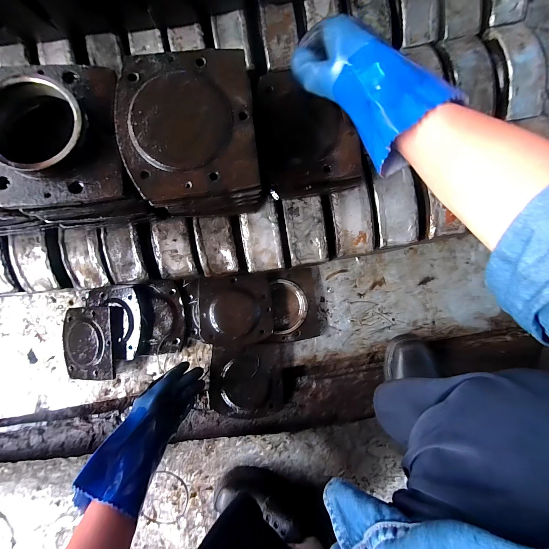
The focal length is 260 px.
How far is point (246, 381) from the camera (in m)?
0.528
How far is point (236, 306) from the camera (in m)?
0.532
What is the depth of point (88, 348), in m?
0.555
